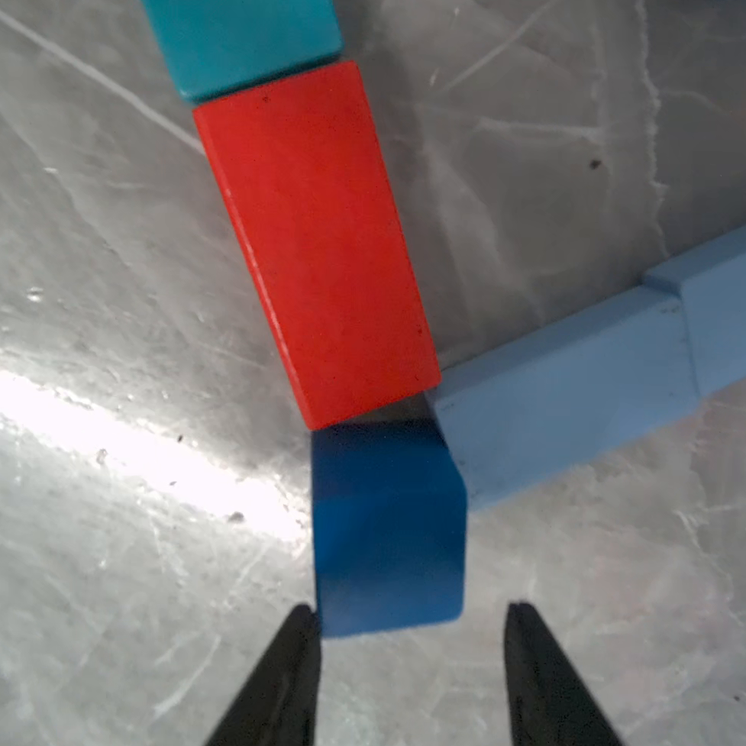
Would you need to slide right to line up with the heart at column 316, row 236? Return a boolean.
false
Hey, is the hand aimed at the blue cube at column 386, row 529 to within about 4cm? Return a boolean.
true
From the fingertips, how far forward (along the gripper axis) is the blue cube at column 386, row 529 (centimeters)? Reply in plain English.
The axial distance from the jaws to the blue cube at column 386, row 529 is 0.9cm.
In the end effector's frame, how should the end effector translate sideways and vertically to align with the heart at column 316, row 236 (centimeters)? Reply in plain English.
To center the heart at column 316, row 236 on the tool axis, the gripper moves 1.8cm left and 6.3cm up.
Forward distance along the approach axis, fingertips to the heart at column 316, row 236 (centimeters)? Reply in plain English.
The axial distance from the jaws to the heart at column 316, row 236 is 3.1cm.
